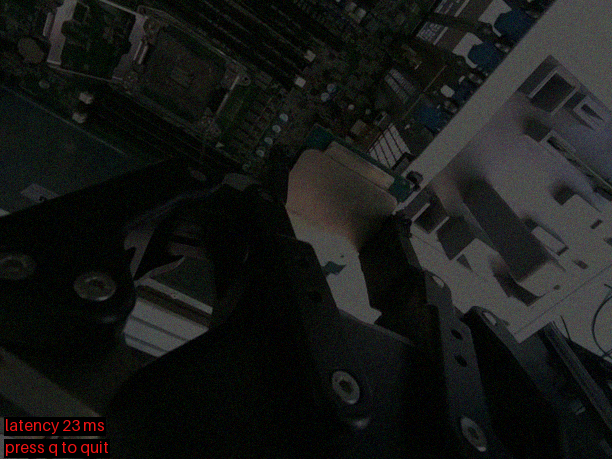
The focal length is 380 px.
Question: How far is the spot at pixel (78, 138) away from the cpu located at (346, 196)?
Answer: Approx. 0.301 m.

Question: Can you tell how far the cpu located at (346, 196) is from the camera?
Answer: Approx. 0.146 m.

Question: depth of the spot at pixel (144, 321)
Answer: Approx. 0.519 m.

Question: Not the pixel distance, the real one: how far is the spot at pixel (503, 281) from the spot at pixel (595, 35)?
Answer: Approx. 0.265 m.

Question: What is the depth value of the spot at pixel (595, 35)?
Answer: Approx. 0.324 m.

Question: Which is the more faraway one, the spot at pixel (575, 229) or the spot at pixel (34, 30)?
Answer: The spot at pixel (575, 229).

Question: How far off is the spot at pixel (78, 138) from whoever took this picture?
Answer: Approx. 0.339 m.

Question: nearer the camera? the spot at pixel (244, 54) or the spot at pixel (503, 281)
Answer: The spot at pixel (244, 54).

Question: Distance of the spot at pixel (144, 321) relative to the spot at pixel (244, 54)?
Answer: Approx. 0.381 m.

